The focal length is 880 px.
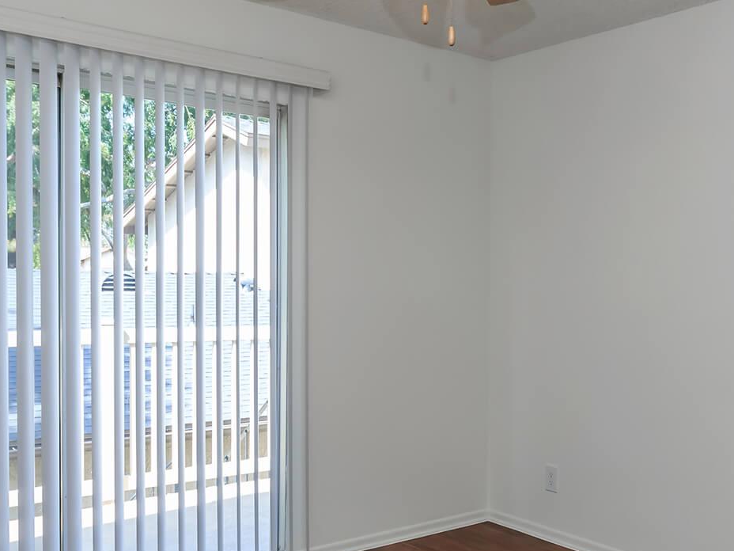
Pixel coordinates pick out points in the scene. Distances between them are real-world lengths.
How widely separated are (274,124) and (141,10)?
688mm

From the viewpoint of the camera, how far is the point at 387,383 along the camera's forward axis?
4248mm

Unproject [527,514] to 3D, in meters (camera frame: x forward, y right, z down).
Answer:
(4.39, 0.83, 1.23)

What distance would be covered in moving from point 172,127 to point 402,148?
3.77ft

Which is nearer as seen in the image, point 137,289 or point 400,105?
point 137,289

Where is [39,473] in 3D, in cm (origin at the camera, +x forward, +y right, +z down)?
(337, -117, 73)

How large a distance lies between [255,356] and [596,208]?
1.69 m

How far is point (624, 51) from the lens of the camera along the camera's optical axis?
388 centimetres

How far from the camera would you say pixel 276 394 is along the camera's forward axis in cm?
390

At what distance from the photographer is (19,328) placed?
10.8ft

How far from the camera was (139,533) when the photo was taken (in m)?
3.51

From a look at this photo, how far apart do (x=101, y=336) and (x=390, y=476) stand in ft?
5.06

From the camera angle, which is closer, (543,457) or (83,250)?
(83,250)

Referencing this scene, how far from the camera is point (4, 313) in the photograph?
325 centimetres

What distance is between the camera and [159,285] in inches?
141

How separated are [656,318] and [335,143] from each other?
1.65 metres

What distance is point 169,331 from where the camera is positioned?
143 inches

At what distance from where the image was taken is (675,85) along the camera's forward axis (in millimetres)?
3648

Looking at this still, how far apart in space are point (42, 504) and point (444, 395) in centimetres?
193

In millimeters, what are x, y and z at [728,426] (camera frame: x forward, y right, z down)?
(3398, 1473, 614)
